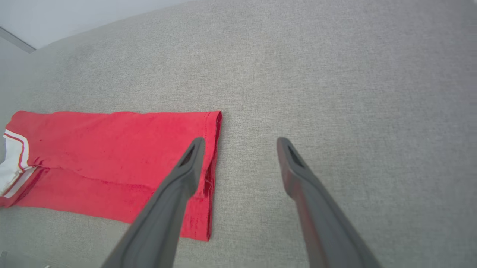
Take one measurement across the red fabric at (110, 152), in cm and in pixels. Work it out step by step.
Physical size ≈ 14.5 cm
Edges: (104, 217), (114, 112)
Size in pixels = √((114 - 104)² + (217 - 112)²) = 105 px
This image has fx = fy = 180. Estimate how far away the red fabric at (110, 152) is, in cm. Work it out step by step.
Depth = focal length · physical size / size in pixels = 180 · 14.5 / 105 = 24.9 cm
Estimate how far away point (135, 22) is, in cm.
39.9
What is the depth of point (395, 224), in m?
0.16
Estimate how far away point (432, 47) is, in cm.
20.9
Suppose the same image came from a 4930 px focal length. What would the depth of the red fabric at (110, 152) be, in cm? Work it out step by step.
Depth = focal length · physical size / size in pixels = 4930 · 14.5 / 105 = 680.8 cm
